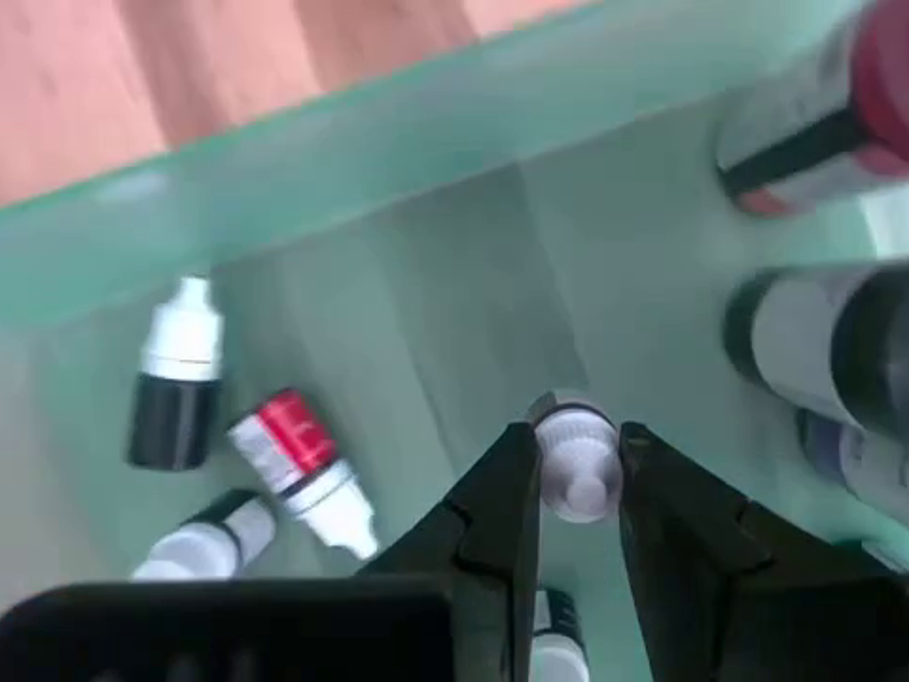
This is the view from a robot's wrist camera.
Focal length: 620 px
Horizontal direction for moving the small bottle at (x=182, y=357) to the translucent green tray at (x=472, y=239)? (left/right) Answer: right
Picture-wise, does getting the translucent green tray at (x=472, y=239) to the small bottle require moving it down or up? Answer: down
